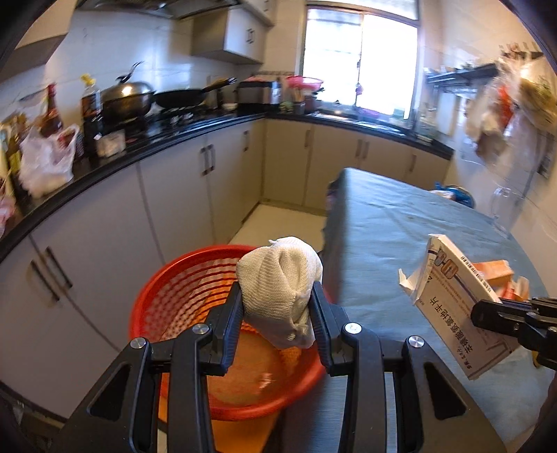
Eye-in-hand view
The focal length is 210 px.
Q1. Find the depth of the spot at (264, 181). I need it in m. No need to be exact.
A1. approx. 1.71 m

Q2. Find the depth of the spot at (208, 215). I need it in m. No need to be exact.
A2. approx. 1.04 m

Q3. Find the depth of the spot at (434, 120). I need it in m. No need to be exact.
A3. approx. 1.29 m

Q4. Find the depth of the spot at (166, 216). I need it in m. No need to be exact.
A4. approx. 0.72 m

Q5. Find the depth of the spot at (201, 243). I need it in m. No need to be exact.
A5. approx. 1.03 m

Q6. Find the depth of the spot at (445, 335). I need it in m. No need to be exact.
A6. approx. 0.10 m

